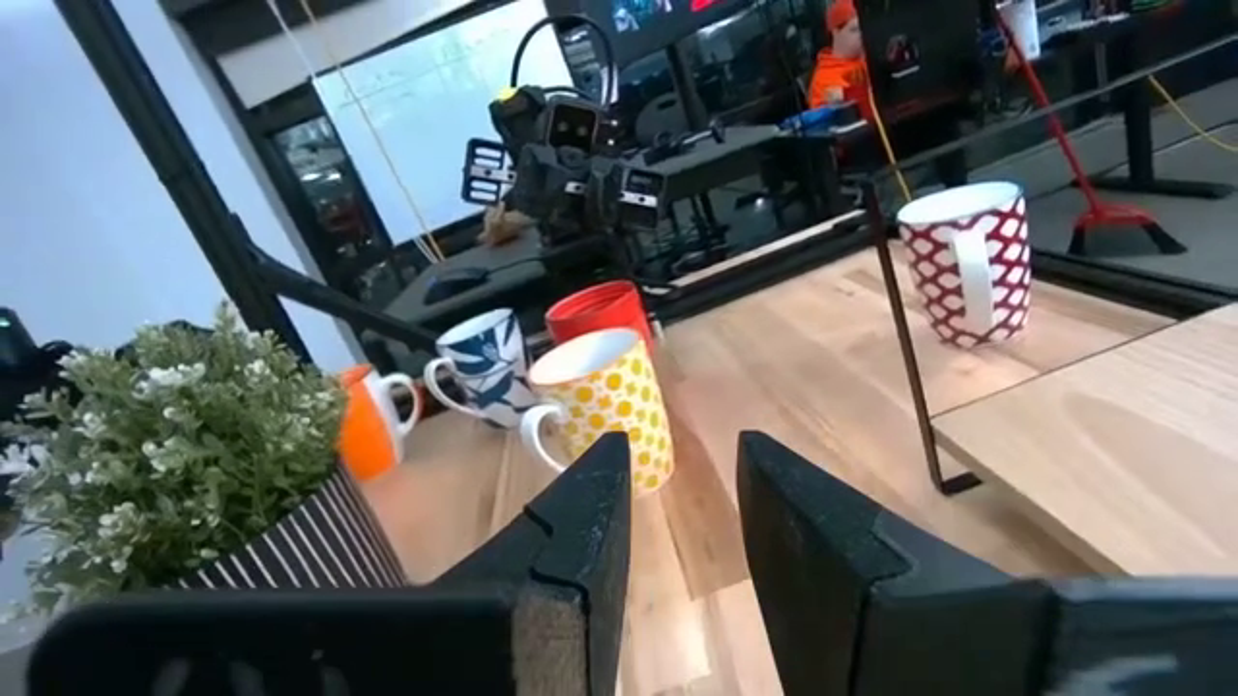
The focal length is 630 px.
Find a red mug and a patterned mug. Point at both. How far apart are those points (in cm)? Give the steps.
Red mug: at (964, 223), depth ≈ 42.2 cm
Patterned mug: at (590, 377), depth ≈ 40.8 cm
Gap in the image plane ≈ 27.2 cm
Depth gap = 42.2 − 40.8 = 1.4 cm
Straight-line distance = √(gap in the image plane² + depth gap²) = √(27.2² + 1.4²) = 27.2 cm
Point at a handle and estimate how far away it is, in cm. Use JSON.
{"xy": [548, 408], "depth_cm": 42.0}
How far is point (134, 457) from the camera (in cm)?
29.5
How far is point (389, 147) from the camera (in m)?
2.578
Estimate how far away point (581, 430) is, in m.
0.424
